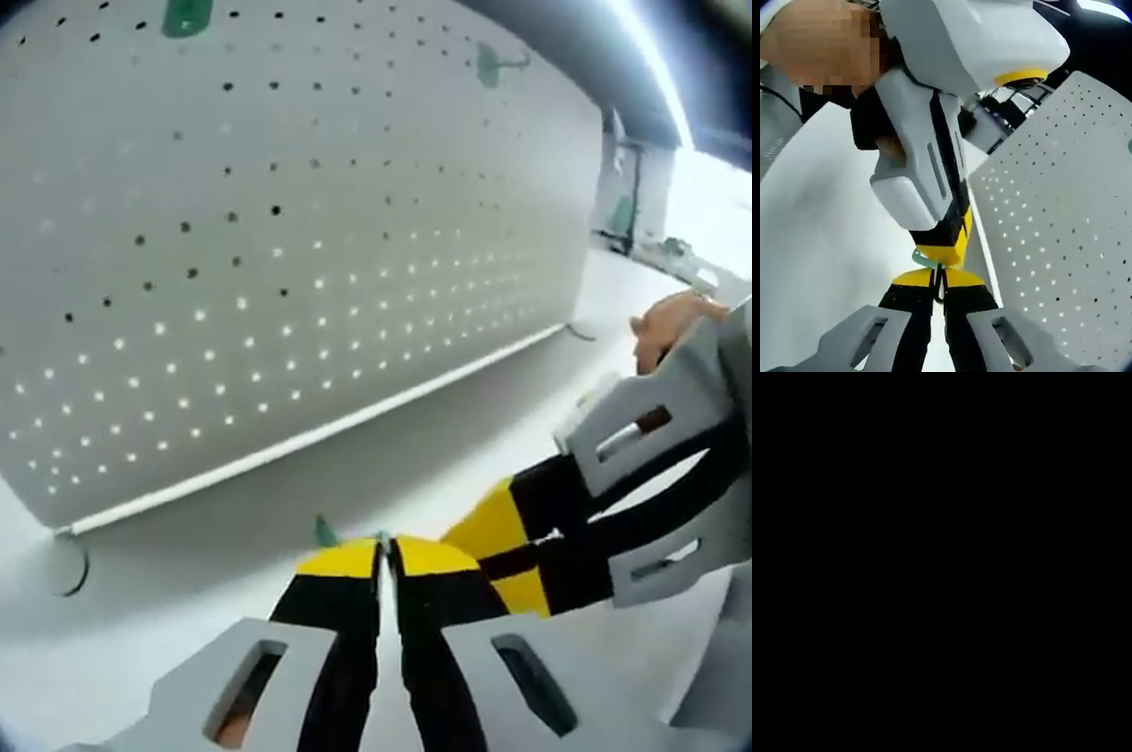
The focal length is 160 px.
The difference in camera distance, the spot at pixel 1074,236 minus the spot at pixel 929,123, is 90 millimeters.
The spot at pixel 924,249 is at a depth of 94 millimeters.
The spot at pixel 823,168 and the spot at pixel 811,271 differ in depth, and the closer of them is the spot at pixel 811,271.
